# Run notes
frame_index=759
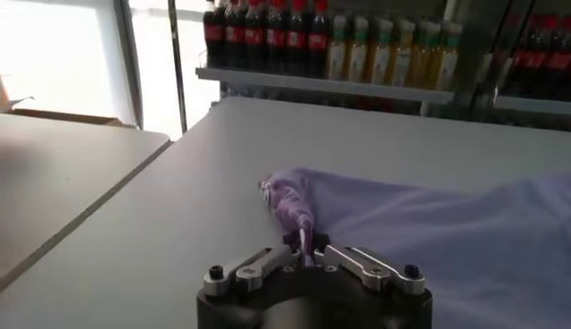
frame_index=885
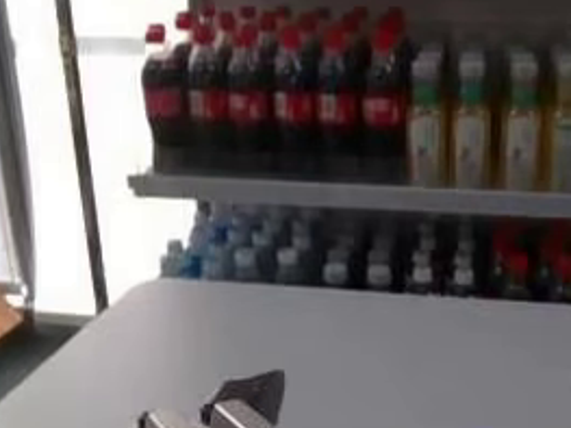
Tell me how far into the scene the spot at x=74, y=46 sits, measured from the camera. The camera is 109.8 cm from the spot at x=74, y=46.
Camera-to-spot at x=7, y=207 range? Approximately 211.3 cm.
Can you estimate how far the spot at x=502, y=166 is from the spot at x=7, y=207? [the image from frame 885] Close to 151.1 cm.
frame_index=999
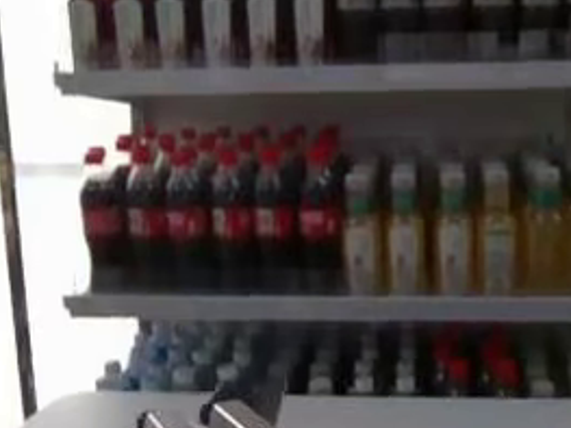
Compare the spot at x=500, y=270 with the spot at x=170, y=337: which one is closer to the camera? The spot at x=500, y=270.
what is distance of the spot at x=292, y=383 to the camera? 121.8 cm or so.
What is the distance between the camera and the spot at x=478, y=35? Its depth is about 106.4 cm.
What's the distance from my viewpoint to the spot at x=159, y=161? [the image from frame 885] Roughly 123.1 cm.
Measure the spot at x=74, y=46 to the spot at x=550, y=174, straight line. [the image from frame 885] It comes to 73.5 cm.
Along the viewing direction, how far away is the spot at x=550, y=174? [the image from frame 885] It's 105.0 cm away.
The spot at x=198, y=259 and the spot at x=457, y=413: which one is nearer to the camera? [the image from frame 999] The spot at x=457, y=413.
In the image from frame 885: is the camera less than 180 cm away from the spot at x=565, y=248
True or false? True
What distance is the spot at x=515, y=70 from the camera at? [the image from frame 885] I'd estimate 102.5 cm.
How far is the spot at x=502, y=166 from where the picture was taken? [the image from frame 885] Somewhere near 107.4 cm.
